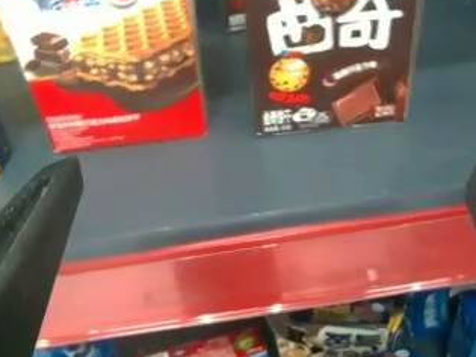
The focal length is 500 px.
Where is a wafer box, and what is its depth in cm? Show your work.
Location: (106, 27)
Endpoints: (11, 41), (195, 22)
Size in the image = √((195 - 11)² + (41 - 22)²) = 185 px
Real size ≈ 9.8 cm
Distance from the camera = focal length × real size / size in the image = 500 × 9.8 / 185 = 26.5 cm
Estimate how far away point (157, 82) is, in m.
0.282
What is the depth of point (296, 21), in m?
0.258
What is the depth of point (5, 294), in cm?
8.5
